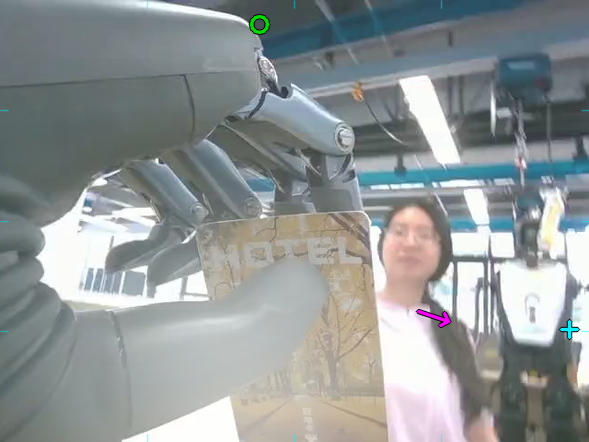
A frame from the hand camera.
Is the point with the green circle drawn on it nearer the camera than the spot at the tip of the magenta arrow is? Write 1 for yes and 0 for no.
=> 0
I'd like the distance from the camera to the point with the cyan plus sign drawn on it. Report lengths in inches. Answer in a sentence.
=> The distance between the lens and the point with the cyan plus sign drawn on it is 61.6 inches.
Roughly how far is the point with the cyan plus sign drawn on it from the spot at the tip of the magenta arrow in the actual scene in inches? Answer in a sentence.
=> A straight line from the point with the cyan plus sign drawn on it to the spot at the tip of the magenta arrow would be 40.4 inches long.
